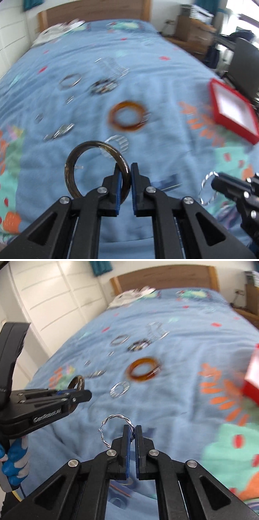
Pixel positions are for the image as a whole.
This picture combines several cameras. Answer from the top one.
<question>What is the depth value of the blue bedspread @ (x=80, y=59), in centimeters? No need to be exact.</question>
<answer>Maybe 41cm.</answer>
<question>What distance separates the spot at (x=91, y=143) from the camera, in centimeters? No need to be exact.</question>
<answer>12cm, roughly.</answer>
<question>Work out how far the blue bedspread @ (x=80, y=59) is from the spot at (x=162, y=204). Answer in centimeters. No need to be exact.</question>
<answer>Roughly 53cm in a straight line.</answer>
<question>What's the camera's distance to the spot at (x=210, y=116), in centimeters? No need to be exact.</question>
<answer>Roughly 27cm.</answer>
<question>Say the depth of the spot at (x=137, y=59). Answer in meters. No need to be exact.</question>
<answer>0.43m from the camera.</answer>
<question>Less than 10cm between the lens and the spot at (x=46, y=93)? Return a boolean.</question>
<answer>False</answer>
